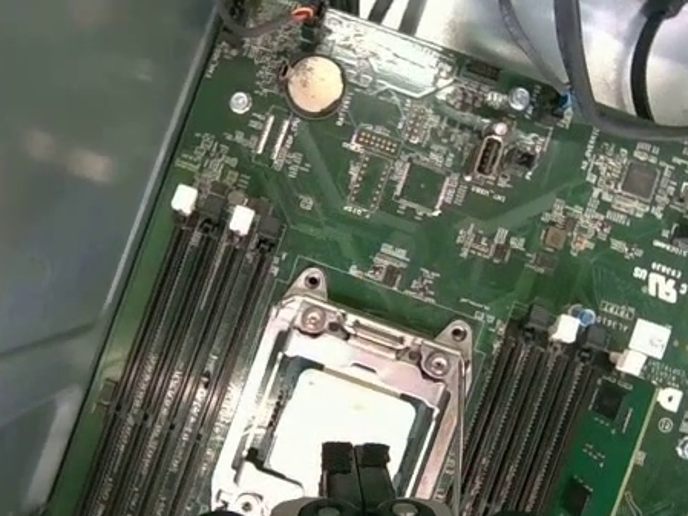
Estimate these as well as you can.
Could you check if the green motherboard located at <446, 213> is closer to the camera than 6.2 inches? (yes/no)
no
Estimate the camera's range to the cpu cover located at <373, 334>.
The depth is 8.4 inches.
Depth reading at pixel <475, 158>?
The camera is 8.3 inches from pixel <475, 158>.
Depth to pixel <627, 280>, please.
The camera is 8.8 inches from pixel <627, 280>.
Depth to pixel <461, 498>, please.
I'd say 8.7 inches.
